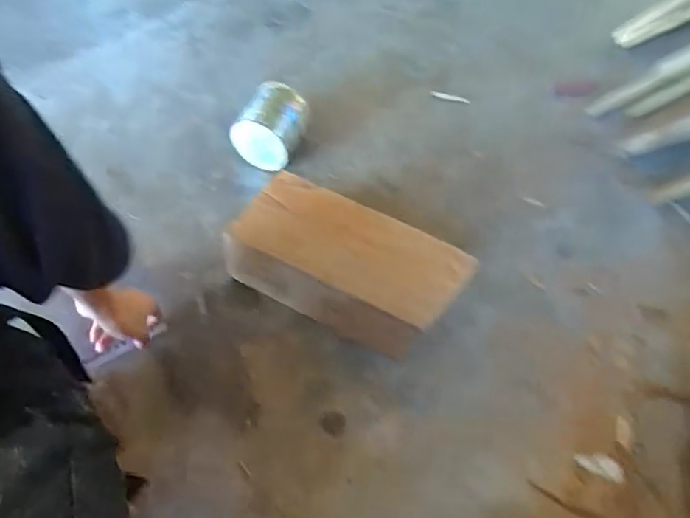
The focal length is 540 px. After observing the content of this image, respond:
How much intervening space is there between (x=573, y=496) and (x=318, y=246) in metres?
0.444

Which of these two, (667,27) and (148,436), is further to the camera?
(667,27)

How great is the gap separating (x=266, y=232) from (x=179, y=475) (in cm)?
31.9

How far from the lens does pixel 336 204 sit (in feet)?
2.531

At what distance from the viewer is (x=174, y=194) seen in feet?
2.947

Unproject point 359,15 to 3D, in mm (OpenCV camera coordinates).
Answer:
(35, -593, 1318)

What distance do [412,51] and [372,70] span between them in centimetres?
15.2

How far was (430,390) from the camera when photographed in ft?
2.418

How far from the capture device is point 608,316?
814 millimetres

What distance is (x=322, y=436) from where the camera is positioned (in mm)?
693

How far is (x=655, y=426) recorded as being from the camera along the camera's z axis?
0.704m

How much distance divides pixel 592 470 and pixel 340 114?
728mm

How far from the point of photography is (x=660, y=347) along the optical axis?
0.788m

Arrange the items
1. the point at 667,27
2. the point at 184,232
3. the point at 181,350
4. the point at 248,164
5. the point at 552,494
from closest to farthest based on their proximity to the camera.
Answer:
1. the point at 552,494
2. the point at 181,350
3. the point at 184,232
4. the point at 248,164
5. the point at 667,27

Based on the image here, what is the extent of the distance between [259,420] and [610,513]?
0.444 meters

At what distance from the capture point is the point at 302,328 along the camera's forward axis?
776 mm

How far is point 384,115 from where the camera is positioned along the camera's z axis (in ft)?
3.481

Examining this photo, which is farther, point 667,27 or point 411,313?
point 667,27

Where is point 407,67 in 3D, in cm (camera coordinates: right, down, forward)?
(14.2, -43.7, 123.7)

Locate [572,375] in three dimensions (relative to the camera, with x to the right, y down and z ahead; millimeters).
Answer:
(316, 162, 750)

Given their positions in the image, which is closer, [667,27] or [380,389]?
[380,389]

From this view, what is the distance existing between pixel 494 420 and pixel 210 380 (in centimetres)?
38.4

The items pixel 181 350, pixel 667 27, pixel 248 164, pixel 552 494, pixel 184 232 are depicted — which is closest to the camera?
pixel 552 494
